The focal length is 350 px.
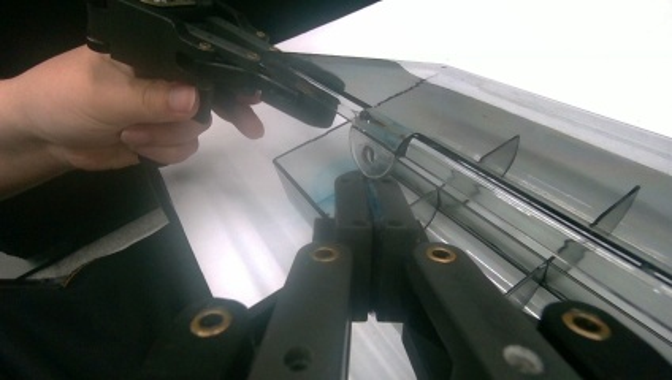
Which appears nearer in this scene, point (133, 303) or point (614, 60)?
point (133, 303)

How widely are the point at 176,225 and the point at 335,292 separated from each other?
0.693 ft

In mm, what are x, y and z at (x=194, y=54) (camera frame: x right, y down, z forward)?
(-65, -62, 158)

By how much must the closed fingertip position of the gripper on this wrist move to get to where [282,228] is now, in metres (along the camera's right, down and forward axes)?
(-0.041, 0.017, 0.096)

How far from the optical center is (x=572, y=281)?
0.496ft

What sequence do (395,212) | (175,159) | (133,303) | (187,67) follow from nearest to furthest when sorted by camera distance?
(395,212), (187,67), (175,159), (133,303)

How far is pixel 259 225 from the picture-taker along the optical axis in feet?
0.705

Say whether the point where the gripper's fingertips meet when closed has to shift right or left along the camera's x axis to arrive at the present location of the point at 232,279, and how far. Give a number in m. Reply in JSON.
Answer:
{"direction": "left", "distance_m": 0.065}

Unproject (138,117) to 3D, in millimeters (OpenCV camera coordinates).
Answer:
(-107, -39, 187)

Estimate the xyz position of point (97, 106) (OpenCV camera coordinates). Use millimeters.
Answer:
(-127, -44, 183)

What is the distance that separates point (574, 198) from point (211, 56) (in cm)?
19.8

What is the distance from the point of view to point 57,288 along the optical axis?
0.271 m

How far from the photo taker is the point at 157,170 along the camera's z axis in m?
0.290

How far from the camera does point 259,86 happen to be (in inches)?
6.63

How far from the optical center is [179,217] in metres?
0.237

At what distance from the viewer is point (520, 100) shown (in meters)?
0.259

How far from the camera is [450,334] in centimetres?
5.3

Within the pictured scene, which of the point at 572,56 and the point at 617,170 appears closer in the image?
the point at 617,170

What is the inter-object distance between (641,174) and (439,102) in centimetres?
13.9

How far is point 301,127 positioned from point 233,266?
0.139m

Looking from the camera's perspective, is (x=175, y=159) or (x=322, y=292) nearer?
(x=322, y=292)

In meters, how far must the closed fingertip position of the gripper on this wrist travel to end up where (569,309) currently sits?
0.065

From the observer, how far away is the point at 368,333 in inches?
5.93

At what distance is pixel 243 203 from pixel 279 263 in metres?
0.063

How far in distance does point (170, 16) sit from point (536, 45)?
0.314 m

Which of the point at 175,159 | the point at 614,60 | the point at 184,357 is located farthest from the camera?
the point at 614,60

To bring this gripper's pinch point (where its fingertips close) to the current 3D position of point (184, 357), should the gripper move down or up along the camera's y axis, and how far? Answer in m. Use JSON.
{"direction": "down", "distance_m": 0.017}
